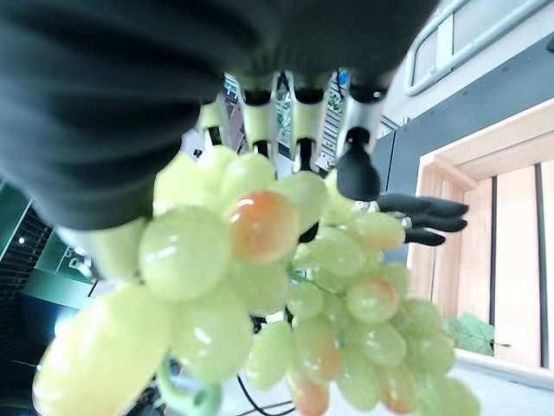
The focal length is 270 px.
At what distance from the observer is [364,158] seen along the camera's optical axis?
11.1cm

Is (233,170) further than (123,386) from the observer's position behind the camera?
Yes

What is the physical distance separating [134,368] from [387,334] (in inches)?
4.00

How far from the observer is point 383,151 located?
0.978 meters

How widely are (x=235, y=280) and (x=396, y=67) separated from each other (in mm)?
81

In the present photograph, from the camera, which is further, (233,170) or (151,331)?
(233,170)

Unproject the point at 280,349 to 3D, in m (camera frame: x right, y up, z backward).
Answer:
(0.008, -0.061, -0.130)

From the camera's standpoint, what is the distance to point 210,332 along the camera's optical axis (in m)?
0.076

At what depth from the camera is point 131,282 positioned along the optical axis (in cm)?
7.7

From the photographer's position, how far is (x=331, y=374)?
0.122 m

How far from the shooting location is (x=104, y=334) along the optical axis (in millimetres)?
69

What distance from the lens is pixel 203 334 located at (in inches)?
2.99

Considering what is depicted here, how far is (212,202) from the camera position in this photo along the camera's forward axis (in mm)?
102

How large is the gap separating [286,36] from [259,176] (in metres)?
0.050

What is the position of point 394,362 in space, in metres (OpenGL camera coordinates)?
(0.057, -0.062, -0.119)

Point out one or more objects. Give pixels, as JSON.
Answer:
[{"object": "grapes", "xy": [260, 259]}]
